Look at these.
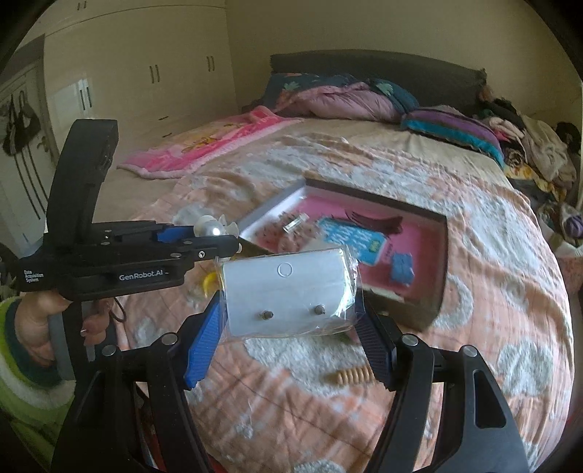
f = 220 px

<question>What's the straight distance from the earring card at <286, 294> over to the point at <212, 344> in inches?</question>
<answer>1.6 inches</answer>
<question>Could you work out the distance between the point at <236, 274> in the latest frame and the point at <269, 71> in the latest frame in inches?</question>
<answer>112.3 inches</answer>
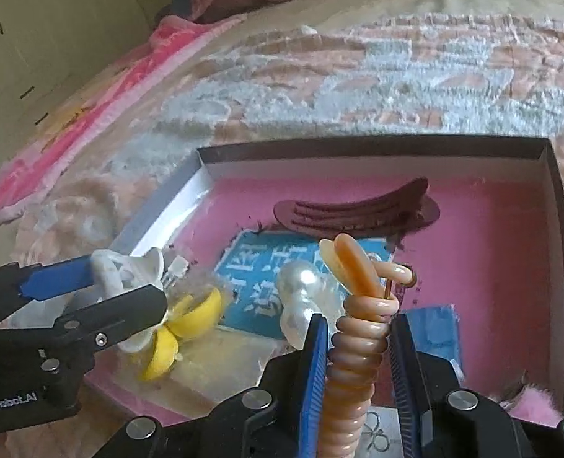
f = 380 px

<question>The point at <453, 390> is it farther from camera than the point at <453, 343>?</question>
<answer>nope</answer>
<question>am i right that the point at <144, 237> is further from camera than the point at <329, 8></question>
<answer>nope</answer>
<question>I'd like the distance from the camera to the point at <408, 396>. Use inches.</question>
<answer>3.0 inches</answer>
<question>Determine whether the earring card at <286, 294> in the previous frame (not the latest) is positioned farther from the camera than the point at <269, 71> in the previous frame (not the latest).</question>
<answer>nope</answer>
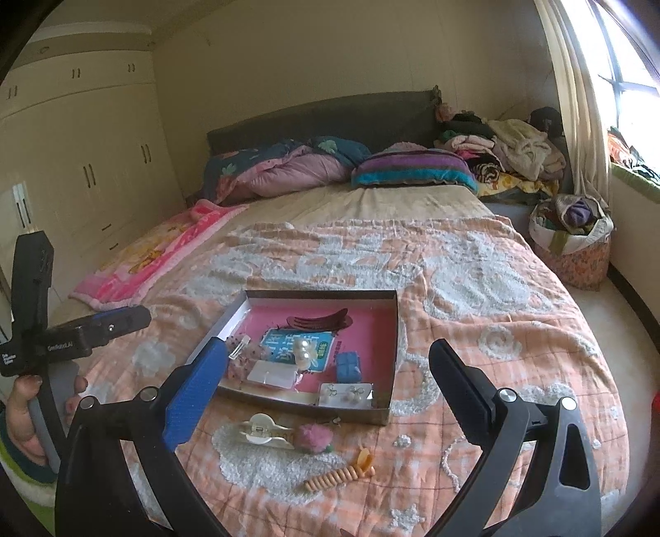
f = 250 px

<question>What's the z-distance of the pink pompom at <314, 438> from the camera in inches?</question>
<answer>9.2 inches</answer>
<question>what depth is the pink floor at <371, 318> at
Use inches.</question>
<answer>16.5 inches</answer>
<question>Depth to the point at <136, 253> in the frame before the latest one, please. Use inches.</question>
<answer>11.8 inches</answer>
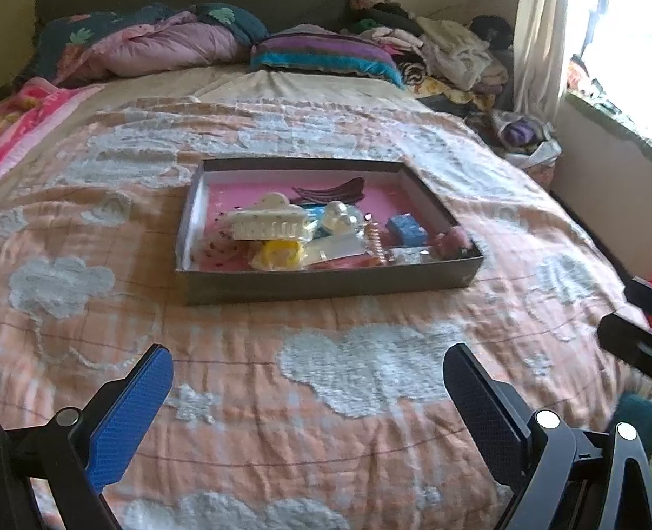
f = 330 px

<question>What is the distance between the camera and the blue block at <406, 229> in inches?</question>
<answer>14.4 inches</answer>
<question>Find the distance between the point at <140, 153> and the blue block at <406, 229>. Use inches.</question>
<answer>17.2 inches</answer>
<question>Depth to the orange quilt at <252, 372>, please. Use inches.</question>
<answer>9.6 inches</answer>
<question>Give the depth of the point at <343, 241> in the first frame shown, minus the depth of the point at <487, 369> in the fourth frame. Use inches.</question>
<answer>2.7 inches</answer>
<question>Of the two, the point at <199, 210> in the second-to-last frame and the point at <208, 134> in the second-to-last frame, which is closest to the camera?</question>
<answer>the point at <199, 210> in the second-to-last frame</answer>
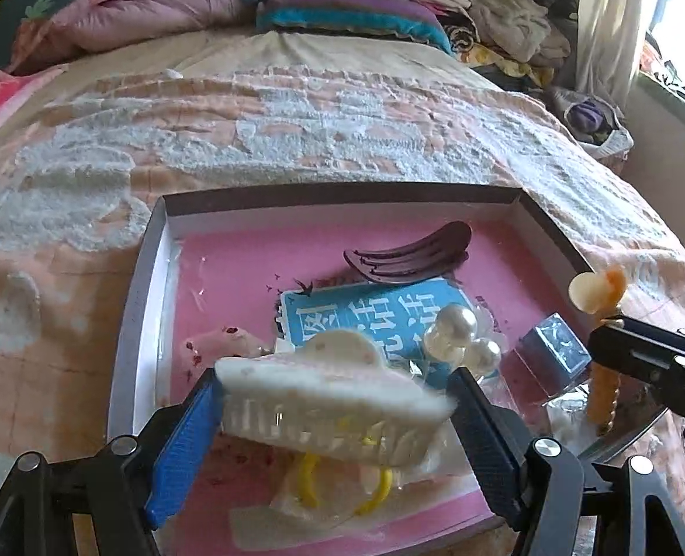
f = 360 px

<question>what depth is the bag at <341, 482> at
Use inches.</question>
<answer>4.9 inches</answer>
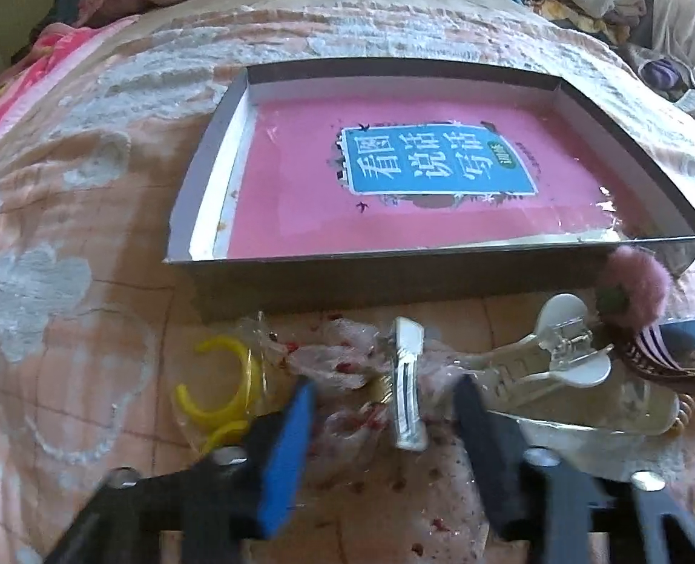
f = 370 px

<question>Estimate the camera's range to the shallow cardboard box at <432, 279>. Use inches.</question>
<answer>5.9 inches</answer>
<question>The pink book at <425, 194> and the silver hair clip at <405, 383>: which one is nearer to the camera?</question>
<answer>the silver hair clip</answer>
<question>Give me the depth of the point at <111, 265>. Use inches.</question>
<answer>7.3 inches</answer>
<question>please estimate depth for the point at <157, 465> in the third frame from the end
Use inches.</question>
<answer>7.0 inches</answer>
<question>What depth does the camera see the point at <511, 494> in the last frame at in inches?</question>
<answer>2.4 inches</answer>
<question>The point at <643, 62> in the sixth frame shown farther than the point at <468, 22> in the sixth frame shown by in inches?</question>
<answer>16.3 inches</answer>
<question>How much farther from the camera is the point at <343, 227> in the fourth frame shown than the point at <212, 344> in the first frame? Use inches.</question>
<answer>10.7 inches</answer>
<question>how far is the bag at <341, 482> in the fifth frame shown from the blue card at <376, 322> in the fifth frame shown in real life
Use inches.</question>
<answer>4.1 inches</answer>
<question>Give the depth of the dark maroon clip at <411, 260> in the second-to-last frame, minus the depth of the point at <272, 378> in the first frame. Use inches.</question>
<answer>1.8 inches</answer>
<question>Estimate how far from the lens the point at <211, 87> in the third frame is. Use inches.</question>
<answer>76.1 inches</answer>
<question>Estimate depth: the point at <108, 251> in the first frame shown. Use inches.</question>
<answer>3.8 inches</answer>
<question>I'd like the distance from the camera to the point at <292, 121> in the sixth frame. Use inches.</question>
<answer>10.6 inches</answer>
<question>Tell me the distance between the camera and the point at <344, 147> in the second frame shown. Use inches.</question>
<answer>11.1 inches</answer>
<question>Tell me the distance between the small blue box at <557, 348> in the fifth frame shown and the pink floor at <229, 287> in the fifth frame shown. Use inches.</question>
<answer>8.1 inches</answer>
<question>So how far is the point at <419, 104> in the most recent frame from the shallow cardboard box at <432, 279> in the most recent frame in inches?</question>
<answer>8.0 inches</answer>
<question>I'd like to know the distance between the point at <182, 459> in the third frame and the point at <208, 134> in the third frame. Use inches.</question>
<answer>106.4 inches</answer>
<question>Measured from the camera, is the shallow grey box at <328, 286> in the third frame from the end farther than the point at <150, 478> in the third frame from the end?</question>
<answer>yep</answer>
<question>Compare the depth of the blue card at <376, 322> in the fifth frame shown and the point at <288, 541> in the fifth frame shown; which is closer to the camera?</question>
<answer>the point at <288, 541> in the fifth frame shown</answer>
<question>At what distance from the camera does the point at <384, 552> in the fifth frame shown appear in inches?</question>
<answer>4.0 inches</answer>
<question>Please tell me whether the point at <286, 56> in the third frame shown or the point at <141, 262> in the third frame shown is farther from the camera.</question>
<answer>the point at <286, 56> in the third frame shown</answer>
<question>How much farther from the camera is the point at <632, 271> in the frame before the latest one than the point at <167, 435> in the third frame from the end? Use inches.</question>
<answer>3.7 inches</answer>
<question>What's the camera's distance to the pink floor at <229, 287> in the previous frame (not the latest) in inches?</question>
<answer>8.7 inches</answer>
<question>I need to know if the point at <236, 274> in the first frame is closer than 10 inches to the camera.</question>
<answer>yep</answer>
